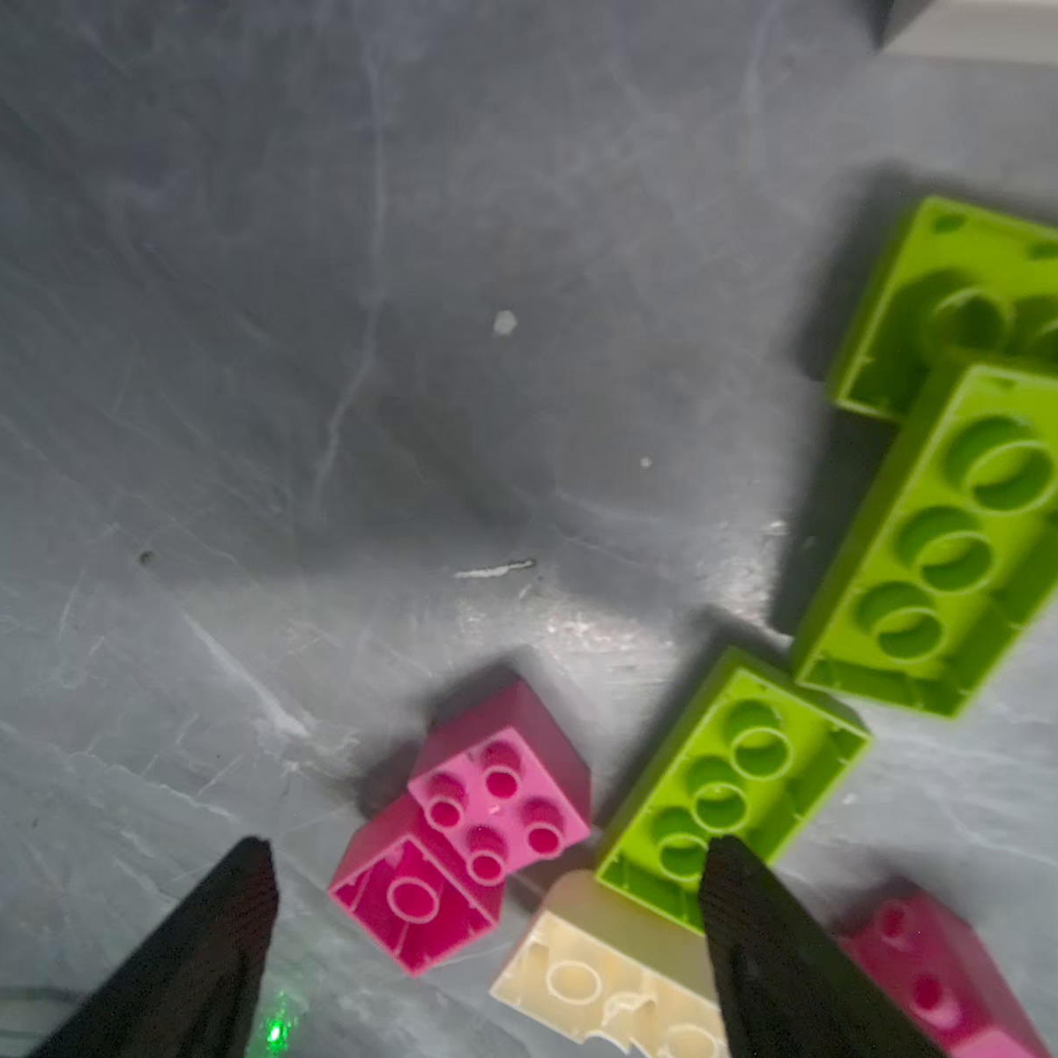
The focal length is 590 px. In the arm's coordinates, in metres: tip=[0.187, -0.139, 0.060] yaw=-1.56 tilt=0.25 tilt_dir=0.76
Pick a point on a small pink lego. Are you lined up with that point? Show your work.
Small pink lego: at (501, 784)
Going straight down, the gripper lands at: (522, 726)
Gap right in the image: about -0.004 m
Gap up in the image: about -0.012 m
Image right, in the arm's axes = (cos(yaw), sin(yaw)) = (cos(-1.56), sin(-1.56)) = (0.011, -1.000)
Image up, in the arm's axes = (-sin(yaw), cos(yaw)) = (1.000, 0.011)
Move = gap right * image right + gap up * image up = -0.004 * (0.011, -1.000) + (-0.012) * (1.000, 0.011) = (-0.012, 0.004) m
New position = tip + move = (0.187, -0.139) + (-0.012, 0.004) = (0.175, -0.135) m
Length of the move = sqrt((-0.012)^2 + 0.004^2) = 0.013 m
Lined up (within 0.02 m)? 0.013 < 0.02, so yes
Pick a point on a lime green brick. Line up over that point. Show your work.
Lime green brick: at (759, 747)
Going straight down, the gripper lands at: (522, 726)
Gap right in the image: about 0.052 m
Gap up in the image: about -0.004 m
Image right, in the arm's axes = (cos(yaw), sin(yaw)) = (cos(-1.56), sin(-1.56)) = (0.011, -1.000)
Image up, in the arm's axes = (-sin(yaw), cos(yaw)) = (1.000, 0.011)
Move = gap right * image right + gap up * image up = 0.052 * (0.011, -1.000) + (-0.004) * (1.000, 0.011) = (-0.003, -0.052) m
New position = tip + move = (0.187, -0.139) + (-0.003, -0.052) = (0.184, -0.191) m
Length of the move = sqrt((-0.003)^2 + (-0.052)^2) = 0.052 m
Lined up before the move (within 0.02 m)? 0.052 >= 0.02, so no
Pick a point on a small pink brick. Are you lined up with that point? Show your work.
Small pink brick: at (406, 890)
Going straight down, the gripper lands at: (522, 726)
Gap right in the image: about -0.030 m
Gap up in the image: about -0.048 m
Image right, in the arm's axes = (cos(yaw), sin(yaw)) = (cos(-1.56), sin(-1.56)) = (0.011, -1.000)
Image up, in the arm's axes = (-sin(yaw), cos(yaw)) = (1.000, 0.011)
Move = gap right * image right + gap up * image up = -0.030 * (0.011, -1.000) + (-0.048) * (1.000, 0.011) = (-0.048, 0.029) m
New position = tip + move = (0.187, -0.139) + (-0.048, 0.029) = (0.139, -0.110) m
Length of the move = sqrt((-0.048)^2 + 0.029^2) = 0.056 m
Lined up (within 0.02 m)? 0.056 >= 0.02, so no
